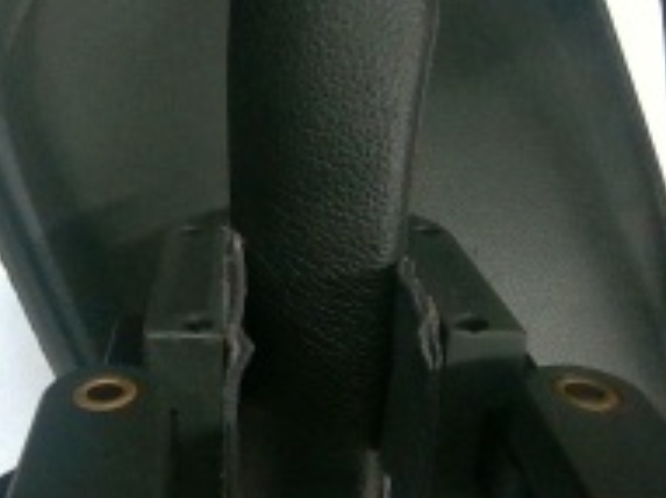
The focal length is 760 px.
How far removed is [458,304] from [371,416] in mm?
20

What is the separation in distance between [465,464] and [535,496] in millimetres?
12

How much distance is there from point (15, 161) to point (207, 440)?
49 millimetres

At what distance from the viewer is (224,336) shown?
0.249 feet

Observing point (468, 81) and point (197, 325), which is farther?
point (468, 81)

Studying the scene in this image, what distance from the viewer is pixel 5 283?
331 millimetres

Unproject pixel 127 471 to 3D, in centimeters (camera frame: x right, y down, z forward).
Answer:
(-1.7, 1.8, 6.1)

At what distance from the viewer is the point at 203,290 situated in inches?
3.23

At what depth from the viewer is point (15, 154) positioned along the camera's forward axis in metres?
0.10

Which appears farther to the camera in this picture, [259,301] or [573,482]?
[259,301]

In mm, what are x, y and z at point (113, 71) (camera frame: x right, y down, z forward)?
(-34, -28, 114)

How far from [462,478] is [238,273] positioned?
0.110 feet

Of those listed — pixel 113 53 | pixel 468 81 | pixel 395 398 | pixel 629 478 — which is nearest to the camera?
pixel 629 478

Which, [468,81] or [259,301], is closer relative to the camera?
[259,301]

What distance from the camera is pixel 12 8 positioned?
0.10 m

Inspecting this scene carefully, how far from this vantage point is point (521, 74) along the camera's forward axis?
18.9cm

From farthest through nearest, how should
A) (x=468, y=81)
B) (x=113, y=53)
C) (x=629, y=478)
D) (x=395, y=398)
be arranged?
(x=468, y=81)
(x=113, y=53)
(x=395, y=398)
(x=629, y=478)

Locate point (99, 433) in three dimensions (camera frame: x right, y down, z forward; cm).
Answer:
(-2.1, 1.6, 6.5)

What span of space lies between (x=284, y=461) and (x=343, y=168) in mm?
37

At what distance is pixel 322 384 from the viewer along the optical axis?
9.4 cm

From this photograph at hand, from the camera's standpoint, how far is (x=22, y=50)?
103mm

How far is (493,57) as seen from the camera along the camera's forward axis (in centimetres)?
18.7
